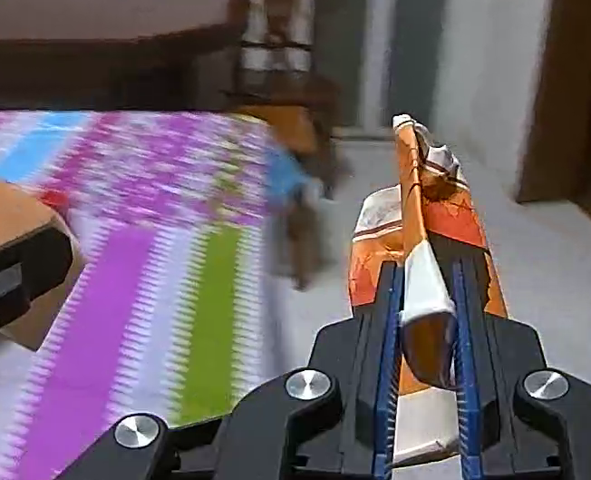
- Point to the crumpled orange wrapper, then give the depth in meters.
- (419, 233), 0.12 m
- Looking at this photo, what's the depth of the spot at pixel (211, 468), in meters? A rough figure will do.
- The distance between the lens and the spot at pixel (211, 468) is 0.08 m.
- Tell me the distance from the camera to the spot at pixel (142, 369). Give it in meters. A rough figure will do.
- Relative to the camera, the spot at pixel (142, 369) sits at a depth of 0.35 m.
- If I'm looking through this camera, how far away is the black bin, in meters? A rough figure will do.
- There isn't a black bin in this view.
